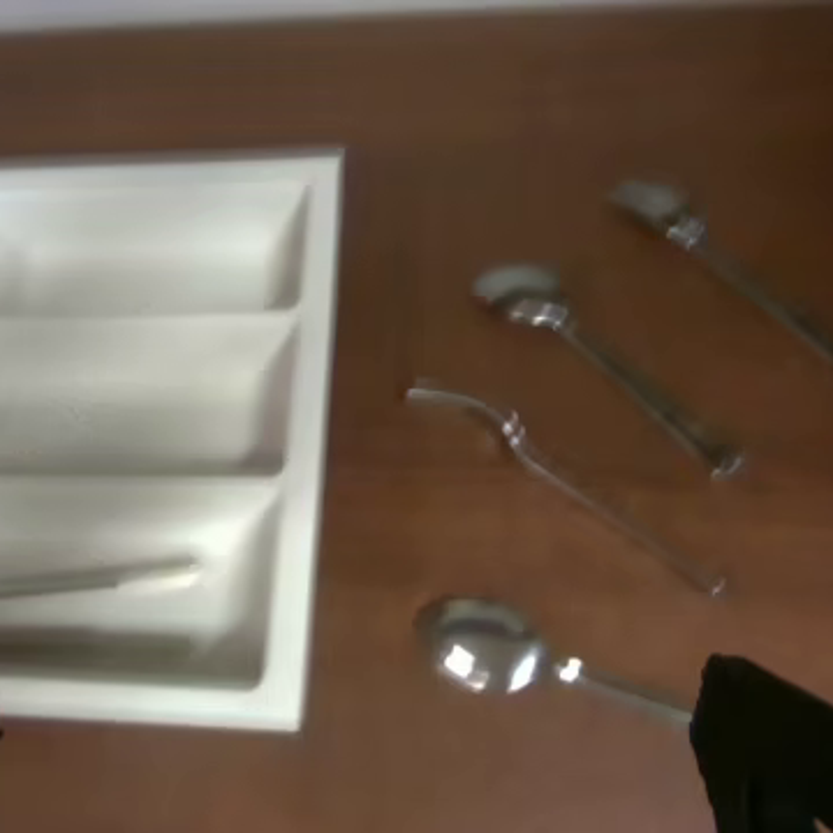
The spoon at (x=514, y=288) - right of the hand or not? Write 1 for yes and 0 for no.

1

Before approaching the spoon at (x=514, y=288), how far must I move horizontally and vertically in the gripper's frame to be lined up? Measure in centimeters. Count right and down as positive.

[11.0, 5.0]

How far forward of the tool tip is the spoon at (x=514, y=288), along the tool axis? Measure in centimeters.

38.2

